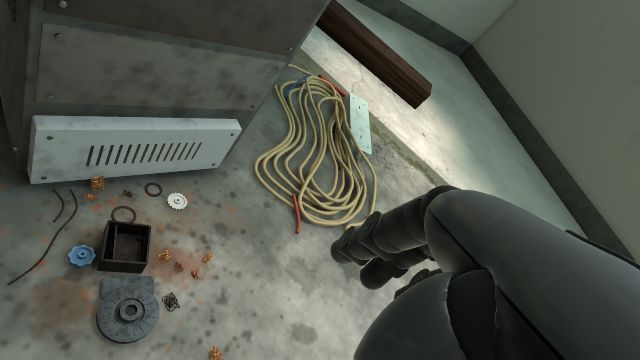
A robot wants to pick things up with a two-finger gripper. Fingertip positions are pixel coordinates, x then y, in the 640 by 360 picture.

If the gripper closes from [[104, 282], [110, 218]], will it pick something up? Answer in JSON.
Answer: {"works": true}

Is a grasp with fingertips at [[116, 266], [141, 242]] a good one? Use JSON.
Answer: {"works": false, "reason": "too_narrow"}

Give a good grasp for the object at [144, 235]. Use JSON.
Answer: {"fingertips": [[87, 263], [152, 268]]}

